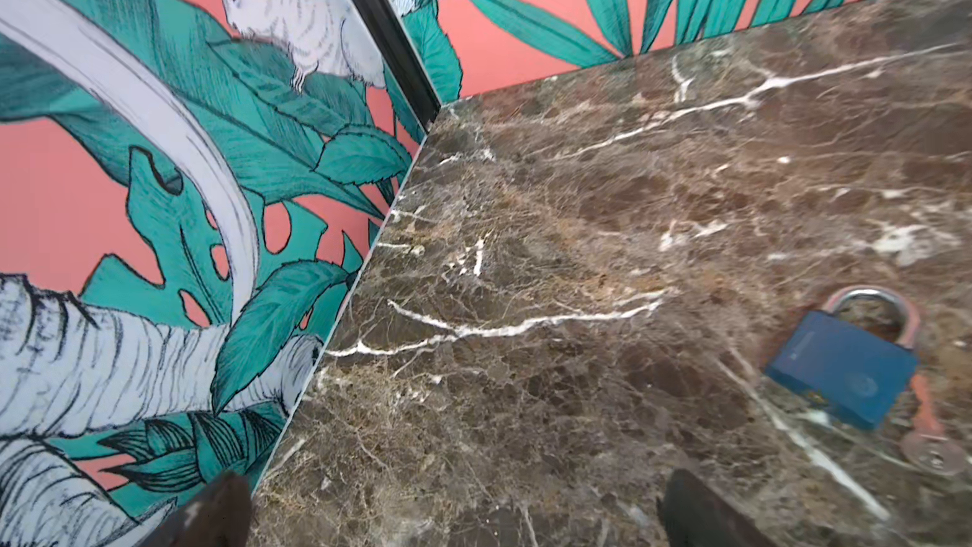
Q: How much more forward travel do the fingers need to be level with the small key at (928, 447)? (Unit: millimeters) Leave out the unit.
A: 65
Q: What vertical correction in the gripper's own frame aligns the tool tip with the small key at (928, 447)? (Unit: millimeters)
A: down by 66
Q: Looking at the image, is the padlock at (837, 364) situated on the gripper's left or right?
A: right
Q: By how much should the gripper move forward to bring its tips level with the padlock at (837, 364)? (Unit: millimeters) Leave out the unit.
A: 96
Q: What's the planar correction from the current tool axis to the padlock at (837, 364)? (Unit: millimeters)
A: right by 188, down by 48
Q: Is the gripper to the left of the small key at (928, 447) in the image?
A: yes
